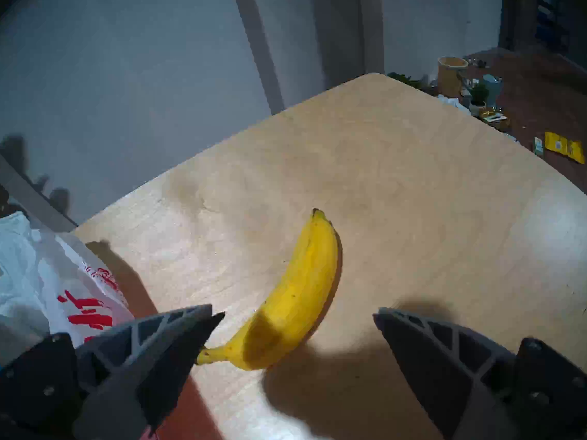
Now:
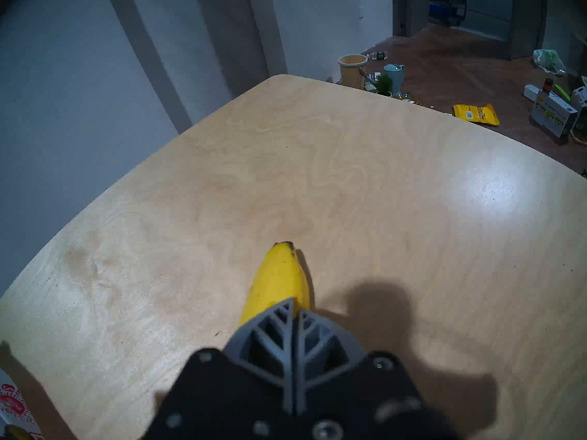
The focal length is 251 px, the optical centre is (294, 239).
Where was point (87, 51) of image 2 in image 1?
[198, 13]
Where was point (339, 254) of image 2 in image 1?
[386, 230]
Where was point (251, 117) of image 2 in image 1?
[342, 108]
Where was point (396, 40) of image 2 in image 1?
[500, 52]
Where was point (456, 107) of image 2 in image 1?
[547, 134]
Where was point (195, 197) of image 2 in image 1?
[285, 165]
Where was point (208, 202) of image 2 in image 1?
[295, 171]
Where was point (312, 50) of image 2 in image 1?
[412, 45]
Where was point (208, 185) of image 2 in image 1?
[297, 158]
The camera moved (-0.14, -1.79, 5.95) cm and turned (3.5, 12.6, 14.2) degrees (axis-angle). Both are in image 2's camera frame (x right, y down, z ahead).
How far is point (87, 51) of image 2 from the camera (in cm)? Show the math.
Same point in image 1: (198, 13)
Lens distortion: too large to triangulate
Depth ~ 70.8 cm
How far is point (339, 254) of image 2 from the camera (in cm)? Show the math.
Same point in image 1: (386, 230)
Lens distortion: small
Corrected for the turn = (386, 230) rotated by (-3.5, -12.6, -14.2) degrees = (325, 231)
Shift in y = 231 - 254 = -23 px
Pixels from centre = 231 - 239 = -8 px
Depth = (focal length * move down - pixels from centre * move ahead) / shift = (251 * (-1.79) - (-8) * 5.95) / (-23) = (-449.29 - (-47.6)) / (-23) = -401.69 / (-23) = 17.5 cm
